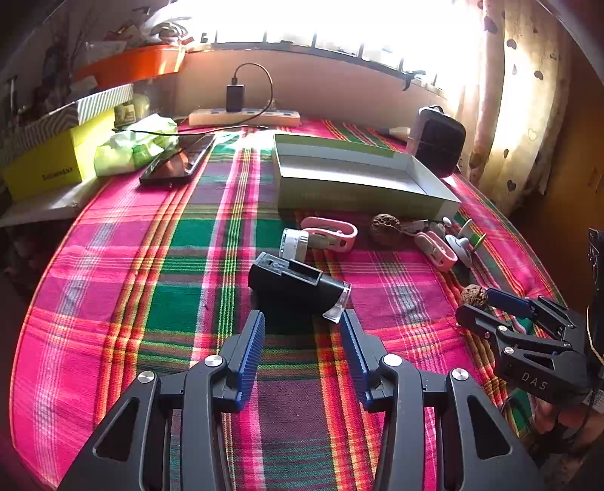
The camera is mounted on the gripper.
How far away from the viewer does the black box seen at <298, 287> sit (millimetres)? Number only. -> 136
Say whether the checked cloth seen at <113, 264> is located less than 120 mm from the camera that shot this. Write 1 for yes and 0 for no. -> 0
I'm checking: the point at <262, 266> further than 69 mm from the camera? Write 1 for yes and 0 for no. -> 1
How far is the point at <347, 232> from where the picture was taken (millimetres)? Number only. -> 196
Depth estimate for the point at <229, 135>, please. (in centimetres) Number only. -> 37.6
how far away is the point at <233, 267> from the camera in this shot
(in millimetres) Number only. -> 170
